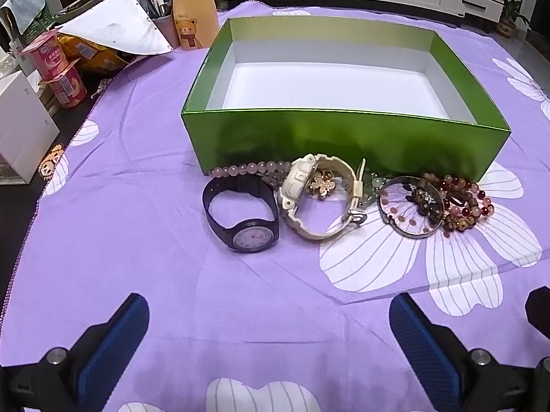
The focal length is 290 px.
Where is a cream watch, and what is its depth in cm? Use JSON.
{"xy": [303, 168], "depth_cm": 20.6}
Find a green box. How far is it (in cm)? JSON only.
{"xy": [351, 63], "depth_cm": 34.8}
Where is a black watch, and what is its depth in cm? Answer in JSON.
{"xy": [253, 234], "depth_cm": 20.3}
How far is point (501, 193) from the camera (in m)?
0.231
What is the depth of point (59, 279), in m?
0.212
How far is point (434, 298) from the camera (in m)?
0.187
